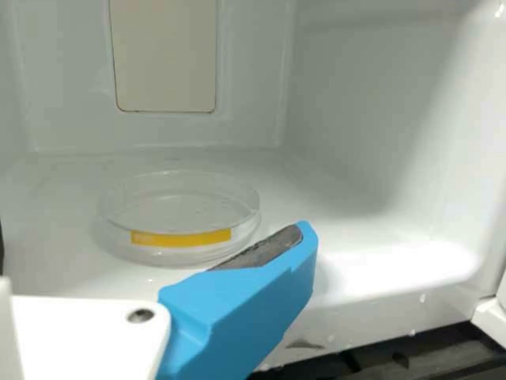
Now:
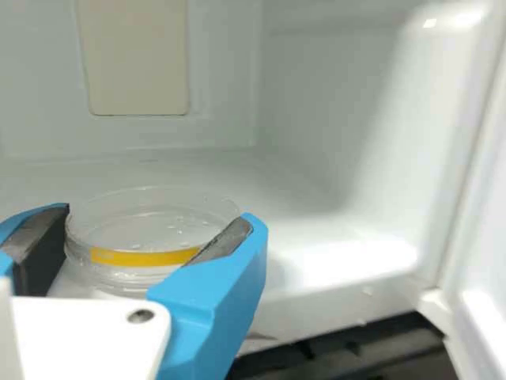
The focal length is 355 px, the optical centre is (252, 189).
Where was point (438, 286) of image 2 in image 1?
[496, 294]
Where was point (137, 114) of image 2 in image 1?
[163, 110]
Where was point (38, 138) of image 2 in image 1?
[61, 133]
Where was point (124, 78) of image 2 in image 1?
[151, 73]
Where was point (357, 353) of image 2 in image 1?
[407, 365]
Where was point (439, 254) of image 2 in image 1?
[498, 261]
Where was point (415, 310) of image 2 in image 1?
[468, 321]
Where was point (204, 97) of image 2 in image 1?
[231, 95]
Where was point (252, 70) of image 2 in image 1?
[282, 67]
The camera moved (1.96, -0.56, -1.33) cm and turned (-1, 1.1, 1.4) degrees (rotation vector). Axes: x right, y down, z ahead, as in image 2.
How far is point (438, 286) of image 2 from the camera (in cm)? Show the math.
Match in image 1: (496, 294)
Lens distortion: small
Without the rotation = (496, 294) rotated by (1, -1.1, -1.4) degrees = (487, 280)
Parallax in x = 487 - 438 = 49 px
Pixels from centre = 487 - 252 = 235 px
Depth = (focal length · move right - pixels from centre · move ahead) / parallax = (355 · 1.96 - 235 · (-1.33)) / 49 = (695.8 - (-312.55)) / 49 = 1008.35 / 49 = 20.6 cm
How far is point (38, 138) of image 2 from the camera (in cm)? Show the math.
Match in image 1: (61, 133)
Lens distortion: small
Without the rotation = (61, 133) rotated by (1, -1.1, -1.4) degrees = (50, 131)
Parallax in x = 50 - 38 = 12 px
Pixels from centre = 50 - 252 = -202 px
Depth = (focal length · move right - pixels from centre · move ahead) / parallax = (355 · 1.96 - (-202) · (-1.33)) / 12 = (695.8 - 268.66) / 12 = 427.14 / 12 = 35.6 cm
